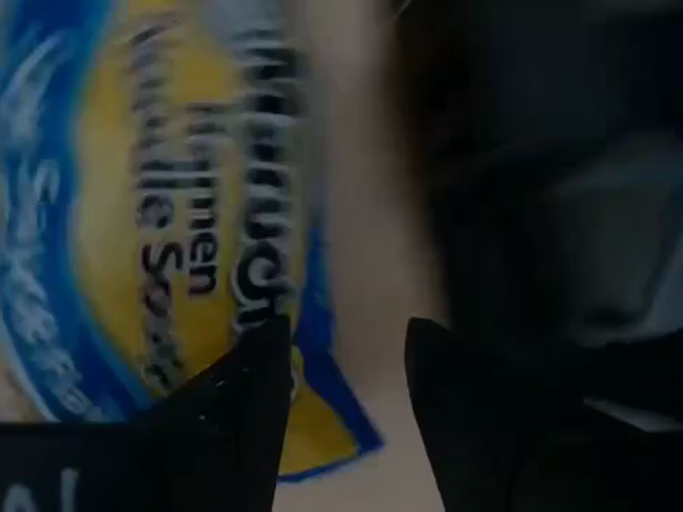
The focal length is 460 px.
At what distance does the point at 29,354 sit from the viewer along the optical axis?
8.9cm

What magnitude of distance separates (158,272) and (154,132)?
0.094ft

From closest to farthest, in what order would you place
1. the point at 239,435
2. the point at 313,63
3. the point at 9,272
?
the point at 239,435
the point at 9,272
the point at 313,63

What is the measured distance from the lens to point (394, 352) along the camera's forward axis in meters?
0.133

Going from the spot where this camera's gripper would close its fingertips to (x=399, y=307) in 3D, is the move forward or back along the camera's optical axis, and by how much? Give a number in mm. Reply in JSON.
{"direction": "forward", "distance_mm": 23}

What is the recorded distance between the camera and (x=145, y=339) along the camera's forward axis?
9.2 centimetres

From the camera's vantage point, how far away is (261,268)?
97mm

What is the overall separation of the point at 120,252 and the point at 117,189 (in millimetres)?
13

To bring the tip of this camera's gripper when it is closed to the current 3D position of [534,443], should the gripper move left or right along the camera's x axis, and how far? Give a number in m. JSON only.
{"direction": "right", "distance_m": 0.021}

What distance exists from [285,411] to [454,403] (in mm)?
34

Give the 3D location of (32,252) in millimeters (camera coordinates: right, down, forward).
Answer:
(-63, -1, 89)

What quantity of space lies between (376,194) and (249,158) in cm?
4.4

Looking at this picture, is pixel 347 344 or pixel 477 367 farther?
pixel 347 344

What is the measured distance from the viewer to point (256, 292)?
0.318 feet

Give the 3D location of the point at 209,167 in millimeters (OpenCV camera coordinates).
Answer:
(-28, -19, 95)

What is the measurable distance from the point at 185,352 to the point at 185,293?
0.012 metres

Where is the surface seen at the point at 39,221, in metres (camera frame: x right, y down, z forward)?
(-0.061, -0.007, 0.089)

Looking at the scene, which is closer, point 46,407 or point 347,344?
point 46,407

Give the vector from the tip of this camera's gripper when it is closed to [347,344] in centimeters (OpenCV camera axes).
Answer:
(-0.2, 0.5, 2.1)

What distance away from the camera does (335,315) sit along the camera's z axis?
130mm

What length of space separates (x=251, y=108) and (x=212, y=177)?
1.7 cm

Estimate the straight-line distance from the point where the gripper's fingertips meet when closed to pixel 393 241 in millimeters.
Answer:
34

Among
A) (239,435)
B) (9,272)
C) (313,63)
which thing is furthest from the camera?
(313,63)

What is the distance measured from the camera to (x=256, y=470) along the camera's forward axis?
0.226 feet

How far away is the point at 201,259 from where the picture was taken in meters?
0.094

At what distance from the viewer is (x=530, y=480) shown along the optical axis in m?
0.059

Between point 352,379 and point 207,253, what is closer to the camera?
point 207,253
